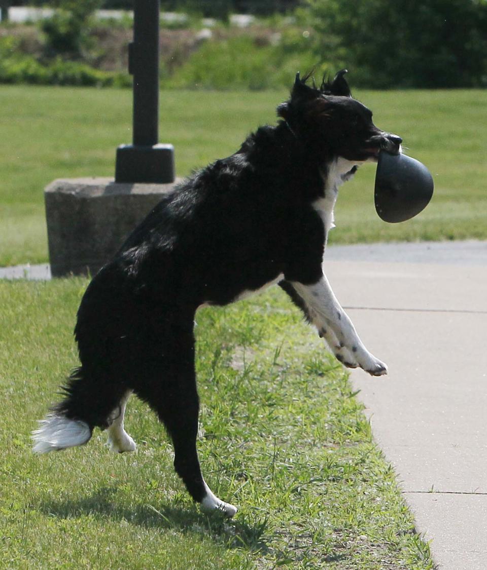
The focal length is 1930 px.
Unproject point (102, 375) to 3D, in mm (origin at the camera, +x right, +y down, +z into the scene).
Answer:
(-580, 372, 7941)

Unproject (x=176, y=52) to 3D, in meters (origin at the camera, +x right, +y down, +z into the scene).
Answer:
(-2.01, -6.99, 57.97)

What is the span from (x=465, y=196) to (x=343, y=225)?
16.6 ft

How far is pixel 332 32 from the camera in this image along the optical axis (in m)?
57.2

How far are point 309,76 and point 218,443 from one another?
186cm

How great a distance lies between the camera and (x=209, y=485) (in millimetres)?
8508

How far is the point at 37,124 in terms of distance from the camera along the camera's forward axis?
39.8 metres

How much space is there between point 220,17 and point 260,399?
65689 mm

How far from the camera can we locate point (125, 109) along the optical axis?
43.1 m

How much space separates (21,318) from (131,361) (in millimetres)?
5309

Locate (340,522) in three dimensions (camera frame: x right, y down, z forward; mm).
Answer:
(400, 984, 7969)

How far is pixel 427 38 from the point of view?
2165 inches

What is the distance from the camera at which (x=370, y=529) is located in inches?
309

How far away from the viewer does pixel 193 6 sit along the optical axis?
249 feet

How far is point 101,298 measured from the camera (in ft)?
26.4

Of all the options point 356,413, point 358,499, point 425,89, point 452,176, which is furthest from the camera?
point 425,89

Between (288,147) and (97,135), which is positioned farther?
(97,135)

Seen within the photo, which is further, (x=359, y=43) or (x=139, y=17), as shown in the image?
(x=359, y=43)

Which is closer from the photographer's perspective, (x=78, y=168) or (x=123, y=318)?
(x=123, y=318)

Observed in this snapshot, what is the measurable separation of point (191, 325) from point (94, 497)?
0.85 m

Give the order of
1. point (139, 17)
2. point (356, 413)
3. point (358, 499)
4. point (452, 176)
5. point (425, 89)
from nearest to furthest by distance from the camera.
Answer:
1. point (358, 499)
2. point (356, 413)
3. point (139, 17)
4. point (452, 176)
5. point (425, 89)

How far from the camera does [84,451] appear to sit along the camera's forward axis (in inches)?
363

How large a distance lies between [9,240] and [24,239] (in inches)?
6.6
